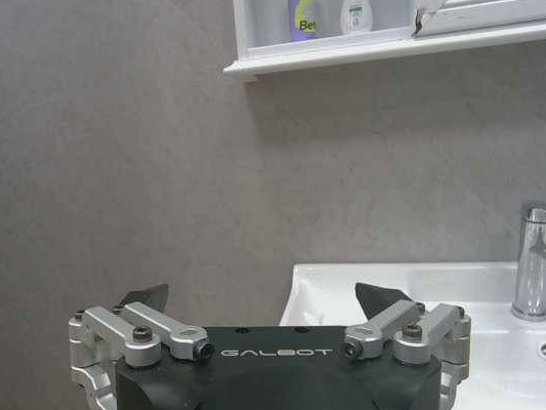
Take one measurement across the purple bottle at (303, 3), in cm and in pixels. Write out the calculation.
True size ~ 4.2 cm
Edges: (289, 5), (315, 3)
Size in pixels = sqrt((315 - 289)**2 + (5 - 3)**2) = 26 px
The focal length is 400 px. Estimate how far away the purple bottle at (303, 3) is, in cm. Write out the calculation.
Distance from the camera = focal length * true size / size in pixels = 400 * 4.2 / 26 = 64.6 cm
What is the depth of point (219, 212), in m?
0.832
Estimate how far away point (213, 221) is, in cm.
84.0
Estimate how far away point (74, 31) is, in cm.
84.2
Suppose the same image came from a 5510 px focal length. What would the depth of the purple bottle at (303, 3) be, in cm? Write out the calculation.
Distance from the camera = focal length * true size / size in pixels = 5510 * 4.2 / 26 = 890.1 cm
